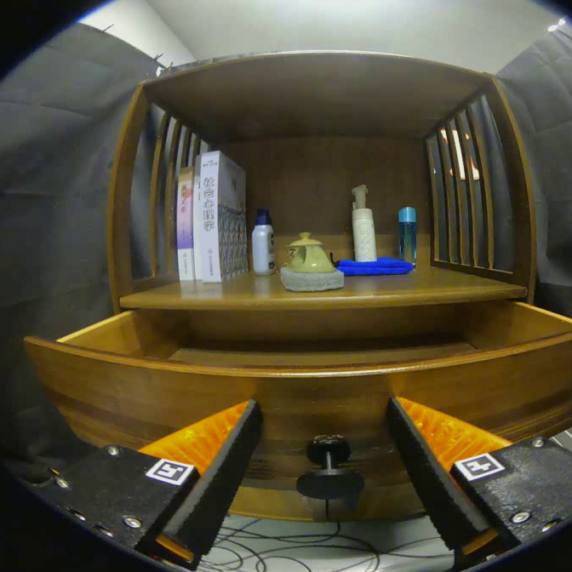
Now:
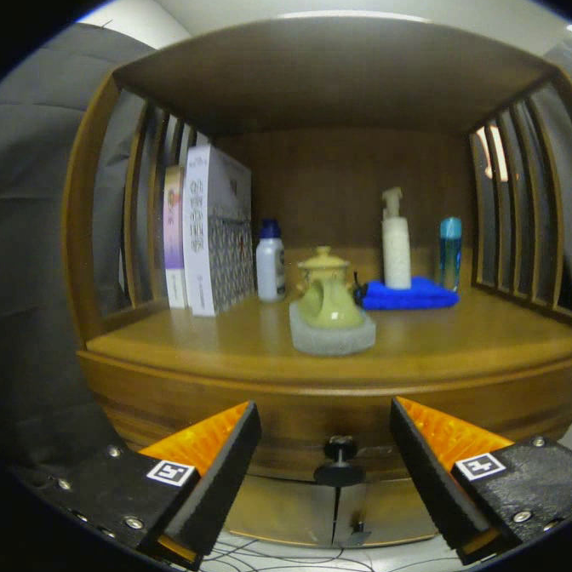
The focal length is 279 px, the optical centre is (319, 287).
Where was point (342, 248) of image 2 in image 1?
[320, 234]
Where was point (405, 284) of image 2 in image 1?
[371, 259]
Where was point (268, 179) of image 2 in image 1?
[259, 179]
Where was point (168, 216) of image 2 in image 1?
[181, 206]
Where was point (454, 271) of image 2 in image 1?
[411, 249]
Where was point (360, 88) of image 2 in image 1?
[334, 106]
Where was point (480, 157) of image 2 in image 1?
[433, 157]
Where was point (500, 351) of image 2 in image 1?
[435, 290]
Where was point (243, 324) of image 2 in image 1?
[245, 284]
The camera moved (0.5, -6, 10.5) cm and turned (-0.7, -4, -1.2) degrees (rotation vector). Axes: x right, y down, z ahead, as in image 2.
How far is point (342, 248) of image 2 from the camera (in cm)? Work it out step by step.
Same point in image 1: (320, 234)
Lens distortion: too large to triangulate
Depth: about 50.5 cm
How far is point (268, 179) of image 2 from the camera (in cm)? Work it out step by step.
Same point in image 1: (259, 179)
Lens distortion: too large to triangulate
Depth: about 49.0 cm
